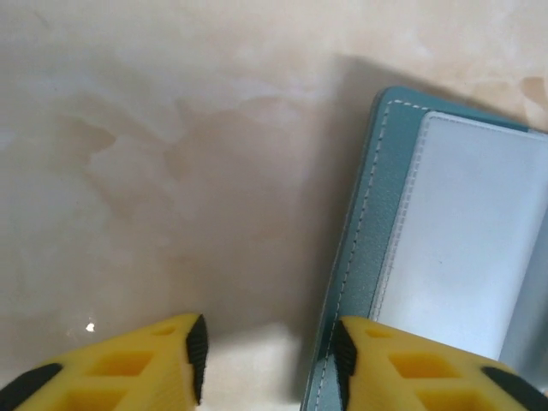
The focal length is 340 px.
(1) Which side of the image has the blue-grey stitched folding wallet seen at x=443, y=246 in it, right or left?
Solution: right
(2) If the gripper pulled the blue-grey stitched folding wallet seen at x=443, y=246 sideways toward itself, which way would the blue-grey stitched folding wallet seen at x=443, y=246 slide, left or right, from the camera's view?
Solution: left
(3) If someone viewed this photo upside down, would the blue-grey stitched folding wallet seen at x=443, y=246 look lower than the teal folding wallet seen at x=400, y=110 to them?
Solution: no
